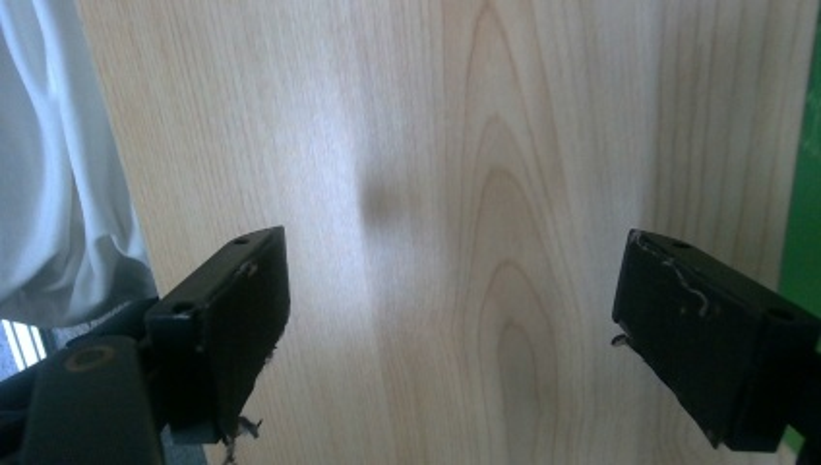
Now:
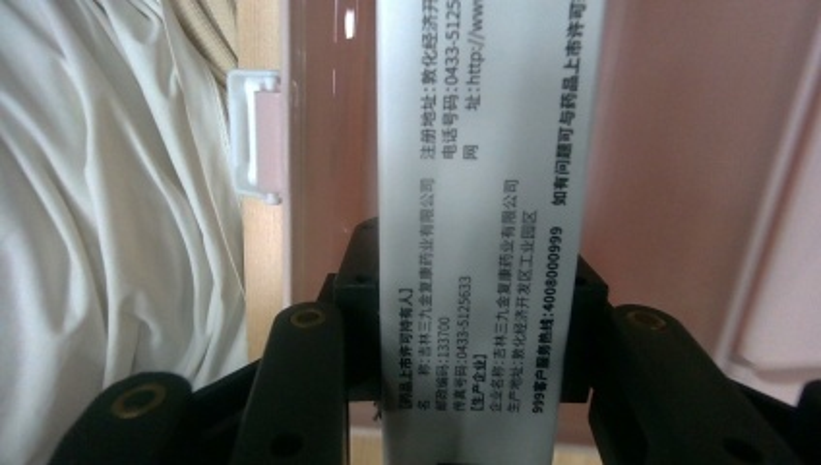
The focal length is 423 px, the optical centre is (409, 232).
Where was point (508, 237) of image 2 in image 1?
moved
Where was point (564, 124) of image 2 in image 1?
moved
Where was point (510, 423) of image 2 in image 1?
moved
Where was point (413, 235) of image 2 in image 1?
moved
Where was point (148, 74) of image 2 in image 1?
out of view
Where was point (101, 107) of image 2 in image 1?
out of view
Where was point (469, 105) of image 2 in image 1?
moved
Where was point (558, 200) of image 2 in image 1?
moved
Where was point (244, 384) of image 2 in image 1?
on the gripper
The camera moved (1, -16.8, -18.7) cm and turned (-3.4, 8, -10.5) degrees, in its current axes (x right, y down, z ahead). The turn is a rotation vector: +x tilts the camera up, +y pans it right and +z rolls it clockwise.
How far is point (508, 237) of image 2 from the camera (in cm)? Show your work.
Match in image 1: it moved, so can't triangulate
Estimated depth ≈ 6.7 cm
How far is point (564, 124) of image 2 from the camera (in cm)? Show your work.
Match in image 1: it moved, so can't triangulate
Estimated depth ≈ 6.2 cm
